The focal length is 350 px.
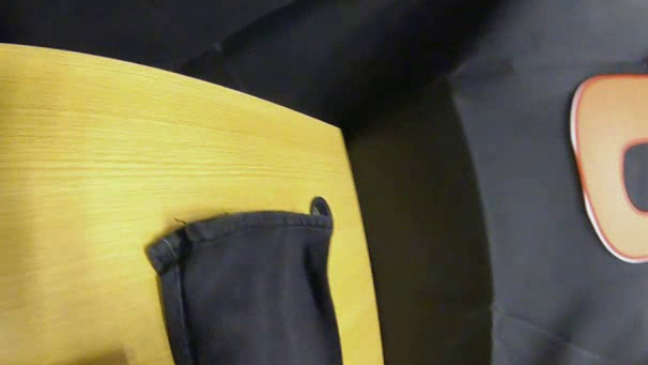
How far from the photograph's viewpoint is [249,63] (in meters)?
0.708

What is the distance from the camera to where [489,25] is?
493 mm

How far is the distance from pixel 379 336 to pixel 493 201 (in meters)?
0.370

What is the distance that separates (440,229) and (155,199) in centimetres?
43.5

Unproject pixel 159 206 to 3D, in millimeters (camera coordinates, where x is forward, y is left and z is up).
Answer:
(273, 142, -19)

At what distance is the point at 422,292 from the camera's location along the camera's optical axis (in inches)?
21.67

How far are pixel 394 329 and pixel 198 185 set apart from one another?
0.482 meters

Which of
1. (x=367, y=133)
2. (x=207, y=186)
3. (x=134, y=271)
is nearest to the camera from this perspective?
(x=134, y=271)

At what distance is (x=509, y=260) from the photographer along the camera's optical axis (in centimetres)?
46.4

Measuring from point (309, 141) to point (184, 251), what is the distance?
1.174ft

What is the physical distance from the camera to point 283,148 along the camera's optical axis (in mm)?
504

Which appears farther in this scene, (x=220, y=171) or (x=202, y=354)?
(x=220, y=171)

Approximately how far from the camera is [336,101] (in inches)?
25.95

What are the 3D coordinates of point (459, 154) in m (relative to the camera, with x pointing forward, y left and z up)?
(0.513, -0.214, 0.057)

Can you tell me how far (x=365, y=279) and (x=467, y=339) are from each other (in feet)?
0.749

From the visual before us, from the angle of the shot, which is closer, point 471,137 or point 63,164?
point 63,164

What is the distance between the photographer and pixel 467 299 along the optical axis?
0.495 metres

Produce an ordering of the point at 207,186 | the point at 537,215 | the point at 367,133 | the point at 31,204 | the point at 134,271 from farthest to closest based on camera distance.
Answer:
the point at 367,133 > the point at 537,215 > the point at 207,186 > the point at 134,271 > the point at 31,204

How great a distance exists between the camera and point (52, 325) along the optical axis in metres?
0.152

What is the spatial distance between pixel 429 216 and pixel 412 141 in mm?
145

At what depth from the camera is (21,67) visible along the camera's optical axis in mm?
175

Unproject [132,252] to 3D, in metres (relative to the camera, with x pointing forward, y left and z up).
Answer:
(0.233, 0.151, -0.058)

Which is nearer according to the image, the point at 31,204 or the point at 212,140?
the point at 31,204
